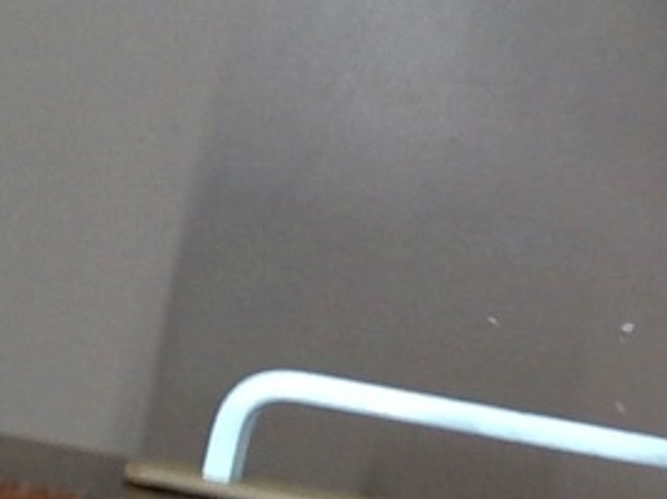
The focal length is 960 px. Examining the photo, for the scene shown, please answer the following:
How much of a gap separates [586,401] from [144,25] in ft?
0.790

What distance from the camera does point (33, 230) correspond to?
1.389ft

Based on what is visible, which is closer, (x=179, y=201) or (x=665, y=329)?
(x=665, y=329)

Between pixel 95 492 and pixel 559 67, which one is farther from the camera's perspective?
pixel 559 67

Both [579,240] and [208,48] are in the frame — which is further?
[208,48]

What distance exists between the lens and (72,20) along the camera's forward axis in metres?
0.427

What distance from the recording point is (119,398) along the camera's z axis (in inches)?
16.21

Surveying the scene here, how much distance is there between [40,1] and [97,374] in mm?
158

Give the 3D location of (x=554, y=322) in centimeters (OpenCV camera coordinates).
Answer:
(9.0, 3.0, 38.2)

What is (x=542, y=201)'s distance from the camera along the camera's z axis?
387mm

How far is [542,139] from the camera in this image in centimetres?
38.9

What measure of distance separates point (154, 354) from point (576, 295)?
0.175 metres

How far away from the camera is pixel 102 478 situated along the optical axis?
247mm

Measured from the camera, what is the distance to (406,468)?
0.389 metres

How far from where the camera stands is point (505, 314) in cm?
38.6

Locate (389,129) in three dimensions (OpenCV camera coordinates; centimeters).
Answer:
(2.4, -4.9, 40.0)

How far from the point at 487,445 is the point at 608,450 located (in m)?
0.147

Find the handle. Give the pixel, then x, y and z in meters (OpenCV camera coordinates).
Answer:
(532,431), at (0.051, 0.047, 0.243)
